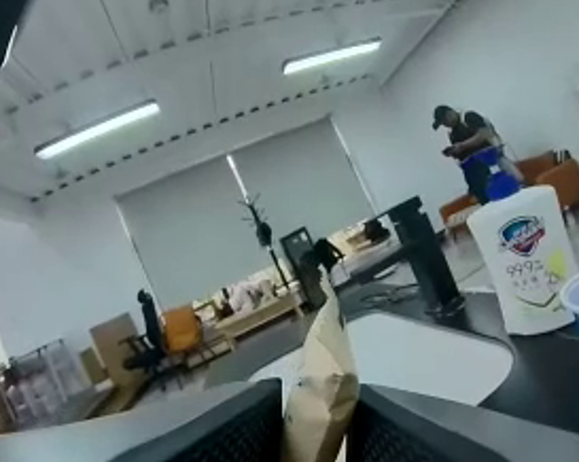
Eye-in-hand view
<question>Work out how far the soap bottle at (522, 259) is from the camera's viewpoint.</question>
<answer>0.176m</answer>
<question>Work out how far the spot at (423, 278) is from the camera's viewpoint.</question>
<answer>0.311m</answer>
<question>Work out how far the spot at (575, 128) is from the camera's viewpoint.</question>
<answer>1.620m</answer>
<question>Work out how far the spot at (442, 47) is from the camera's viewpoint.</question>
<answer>2.392m</answer>
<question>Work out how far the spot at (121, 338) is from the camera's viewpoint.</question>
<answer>2.645m</answer>
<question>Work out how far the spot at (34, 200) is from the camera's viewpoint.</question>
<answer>2.606m</answer>
